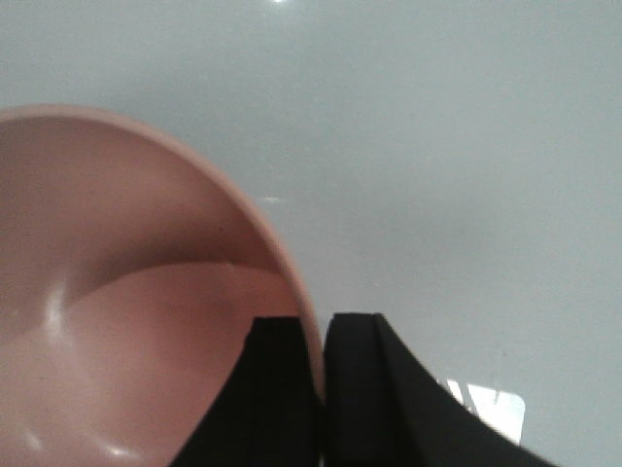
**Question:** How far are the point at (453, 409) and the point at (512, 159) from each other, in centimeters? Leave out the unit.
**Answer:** 15.4

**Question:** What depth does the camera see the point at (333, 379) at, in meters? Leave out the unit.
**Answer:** 0.087

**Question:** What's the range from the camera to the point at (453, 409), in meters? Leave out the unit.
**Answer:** 0.078

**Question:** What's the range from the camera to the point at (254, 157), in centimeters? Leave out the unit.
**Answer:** 22.2

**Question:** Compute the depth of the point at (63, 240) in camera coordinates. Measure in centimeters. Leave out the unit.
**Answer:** 13.9

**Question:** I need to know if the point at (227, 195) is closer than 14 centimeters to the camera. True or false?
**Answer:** false

